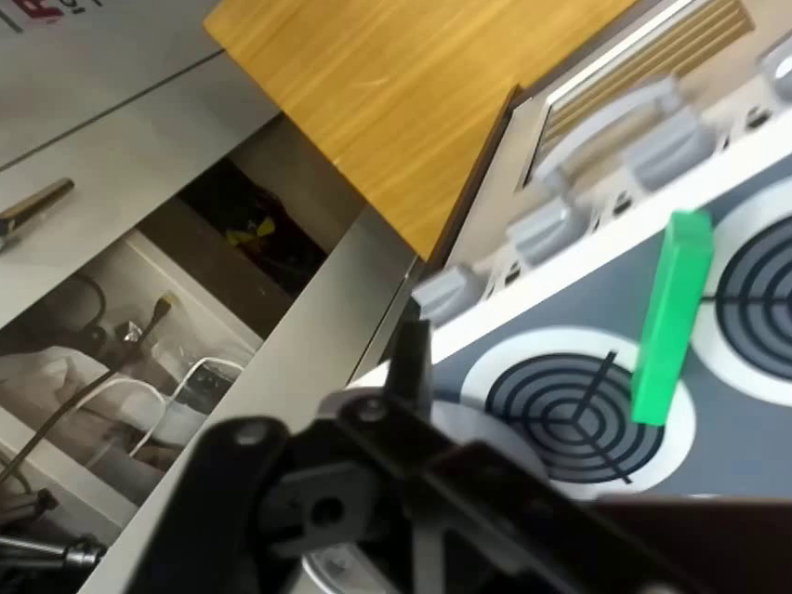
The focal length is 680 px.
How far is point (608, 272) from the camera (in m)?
0.29
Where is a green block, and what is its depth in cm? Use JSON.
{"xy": [671, 324], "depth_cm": 27.2}
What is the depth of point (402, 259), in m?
1.08
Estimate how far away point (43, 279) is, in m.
0.64
